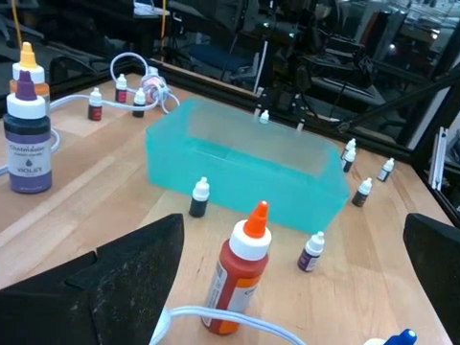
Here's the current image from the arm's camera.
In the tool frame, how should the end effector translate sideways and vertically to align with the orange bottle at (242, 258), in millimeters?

left by 28 / down by 69

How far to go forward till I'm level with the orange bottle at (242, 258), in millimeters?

82

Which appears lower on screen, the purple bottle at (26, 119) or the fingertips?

the fingertips

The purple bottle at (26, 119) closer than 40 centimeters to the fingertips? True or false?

true

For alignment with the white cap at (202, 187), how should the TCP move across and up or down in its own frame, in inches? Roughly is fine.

left by 3 / down by 3

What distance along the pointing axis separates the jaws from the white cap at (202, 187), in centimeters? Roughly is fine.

22

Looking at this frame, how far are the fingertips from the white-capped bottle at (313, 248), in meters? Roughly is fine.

0.23

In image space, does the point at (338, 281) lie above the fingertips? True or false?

false

